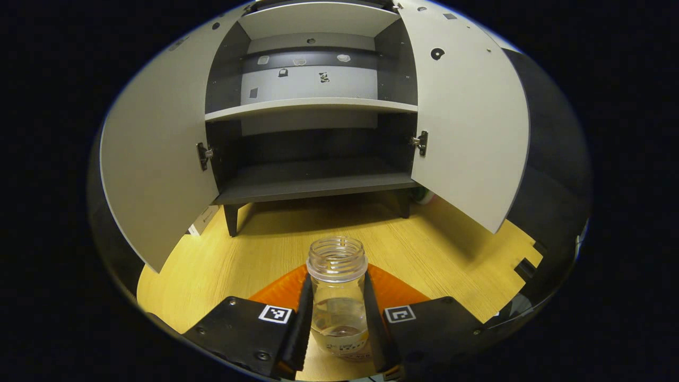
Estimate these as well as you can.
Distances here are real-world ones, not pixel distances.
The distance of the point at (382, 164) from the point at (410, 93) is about 234mm.
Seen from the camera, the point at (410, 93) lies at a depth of 322mm.
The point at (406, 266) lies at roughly 280mm from the camera.
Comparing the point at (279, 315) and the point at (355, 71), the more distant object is the point at (355, 71).
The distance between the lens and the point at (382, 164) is 447mm.
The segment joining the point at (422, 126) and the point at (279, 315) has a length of 386mm.
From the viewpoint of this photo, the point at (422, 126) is 296mm away.
